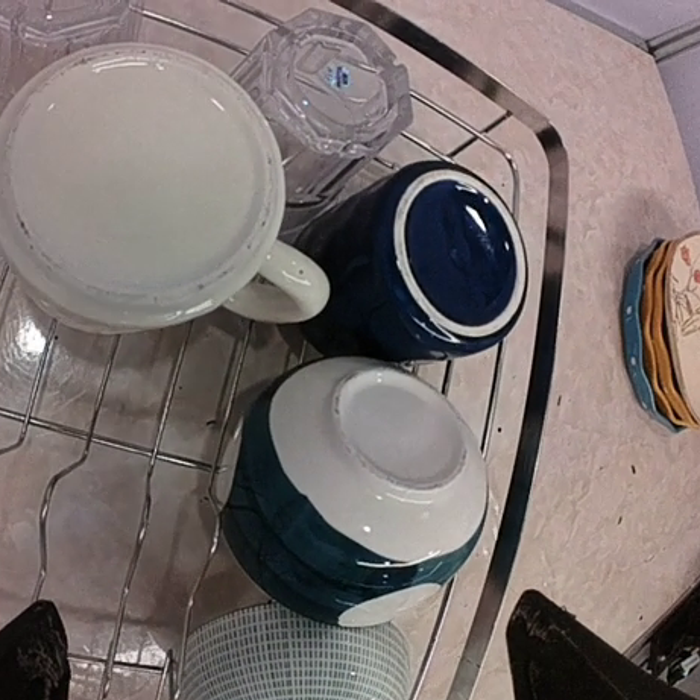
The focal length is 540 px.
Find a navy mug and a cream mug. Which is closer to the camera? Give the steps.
Navy mug: at (421, 254), depth ≈ 19.6 cm
Cream mug: at (134, 178), depth ≈ 15.6 cm
Compare the depths: 15.6 < 19.6
Answer: cream mug
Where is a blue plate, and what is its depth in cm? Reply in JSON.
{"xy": [636, 269], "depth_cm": 41.9}
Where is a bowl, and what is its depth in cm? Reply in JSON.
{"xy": [266, 667], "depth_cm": 18.2}
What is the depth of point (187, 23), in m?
0.278
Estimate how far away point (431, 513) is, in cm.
17.6
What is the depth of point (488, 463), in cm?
35.3
